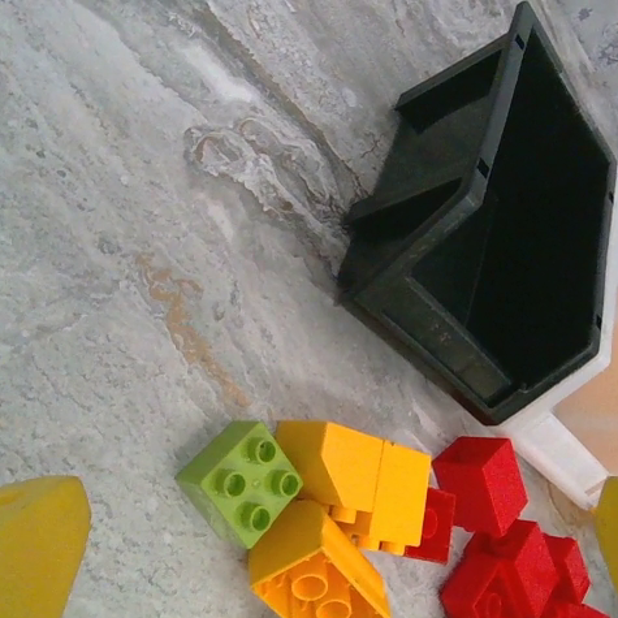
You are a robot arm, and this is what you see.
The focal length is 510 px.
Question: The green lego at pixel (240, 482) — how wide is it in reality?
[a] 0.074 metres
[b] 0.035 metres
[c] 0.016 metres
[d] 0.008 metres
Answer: [b]

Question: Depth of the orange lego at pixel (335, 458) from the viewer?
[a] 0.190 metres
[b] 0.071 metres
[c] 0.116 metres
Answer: [a]

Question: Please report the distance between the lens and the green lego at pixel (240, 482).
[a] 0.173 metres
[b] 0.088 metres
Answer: [a]

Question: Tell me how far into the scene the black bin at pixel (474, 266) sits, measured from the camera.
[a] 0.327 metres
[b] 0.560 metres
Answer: [a]

